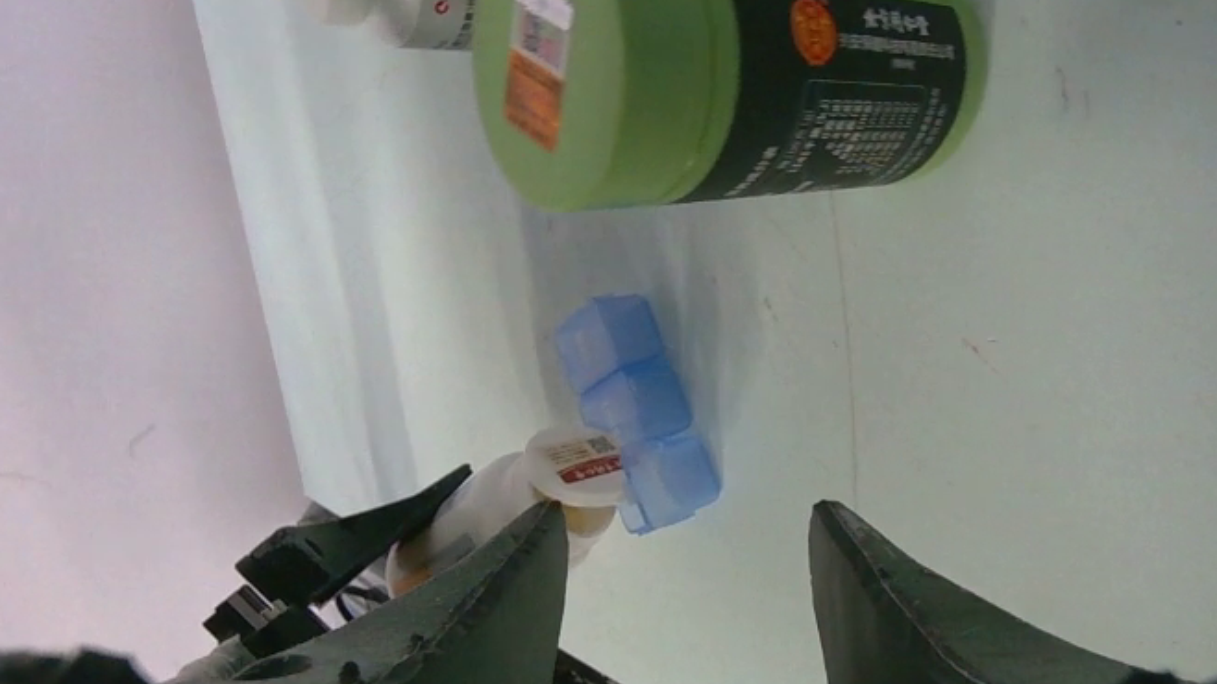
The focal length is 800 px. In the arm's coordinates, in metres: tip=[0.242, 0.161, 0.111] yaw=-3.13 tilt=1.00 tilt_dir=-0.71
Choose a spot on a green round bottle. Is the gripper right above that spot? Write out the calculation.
Green round bottle: at (681, 87)
Spot straight below the gripper: (972, 417)
Offset right in the image: about -0.002 m
Offset up in the image: about 0.074 m
Image right, in the arm's axes = (cos(yaw), sin(yaw)) = (cos(-3.13), sin(-3.13)) = (-1.000, -0.012)
Image up, in the arm's axes = (-sin(yaw), cos(yaw)) = (0.012, -1.000)
Move = offset right * image right + offset up * image up = -0.002 * (-1.000, -0.012) + 0.074 * (0.012, -1.000) = (0.003, -0.074) m
New position = tip + move = (0.242, 0.161) + (0.003, -0.074) = (0.245, 0.087) m
Length of the move = sqrt(0.003^2 + (-0.074)^2) = 0.074 m
Lined up (within 0.02 m)? 0.074 >= 0.02, so no
